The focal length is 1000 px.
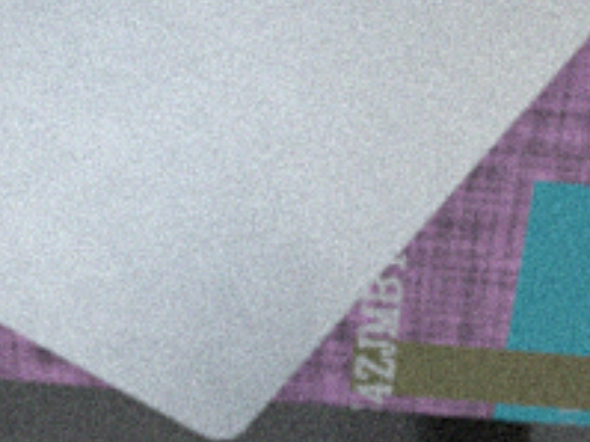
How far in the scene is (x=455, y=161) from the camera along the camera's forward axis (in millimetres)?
419

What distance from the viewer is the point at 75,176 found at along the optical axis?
0.444 metres

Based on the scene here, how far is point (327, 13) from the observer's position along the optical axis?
1.299 feet

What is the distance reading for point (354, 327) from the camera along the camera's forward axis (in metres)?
0.466
